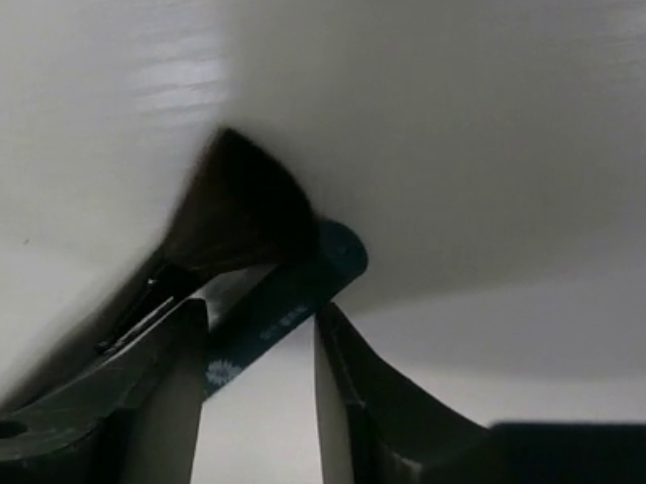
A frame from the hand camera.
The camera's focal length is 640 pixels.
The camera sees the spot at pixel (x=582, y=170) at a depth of 4.6in.
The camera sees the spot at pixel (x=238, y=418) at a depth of 7.4in.
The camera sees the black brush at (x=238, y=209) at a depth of 4.9in.
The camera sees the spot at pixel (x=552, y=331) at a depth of 5.8in.
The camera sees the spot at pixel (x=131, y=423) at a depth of 3.2in.
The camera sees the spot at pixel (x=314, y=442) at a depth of 7.6in.
